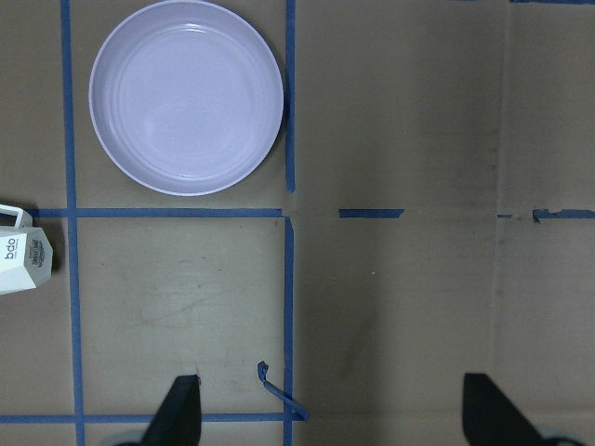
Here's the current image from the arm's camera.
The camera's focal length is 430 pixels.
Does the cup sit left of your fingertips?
Yes
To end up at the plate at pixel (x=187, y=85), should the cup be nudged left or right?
Right
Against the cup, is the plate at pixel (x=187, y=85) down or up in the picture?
Up
